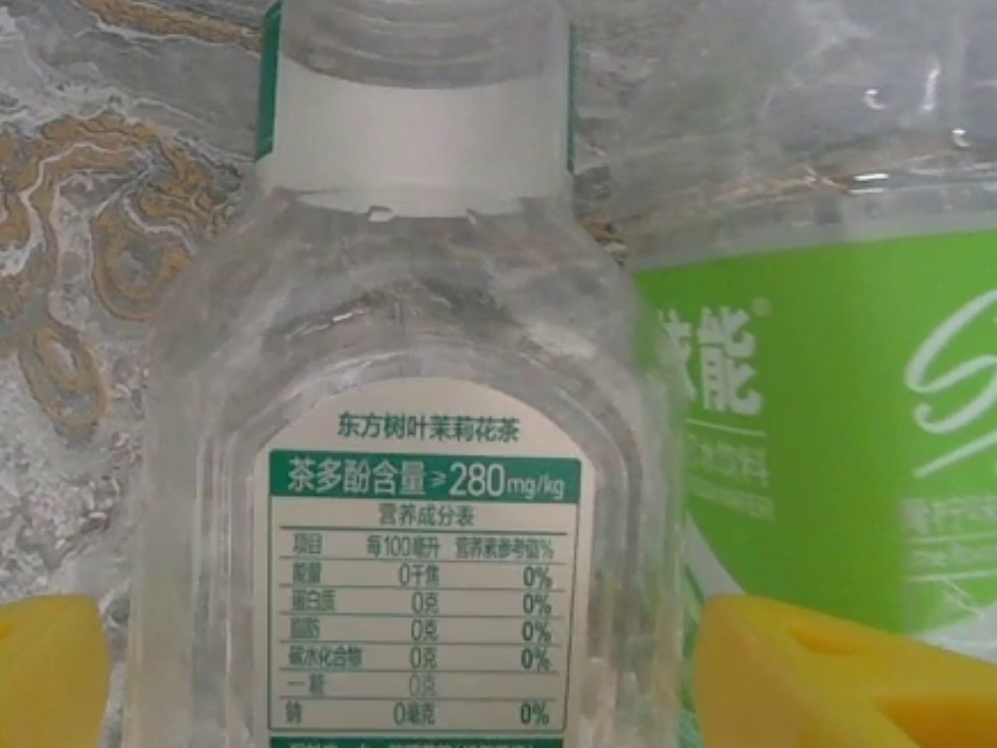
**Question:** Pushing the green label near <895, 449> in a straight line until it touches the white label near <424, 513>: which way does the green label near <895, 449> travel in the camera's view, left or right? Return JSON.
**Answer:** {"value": "left"}

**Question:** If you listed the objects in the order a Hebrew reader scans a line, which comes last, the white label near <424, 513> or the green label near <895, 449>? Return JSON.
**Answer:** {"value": "the white label"}

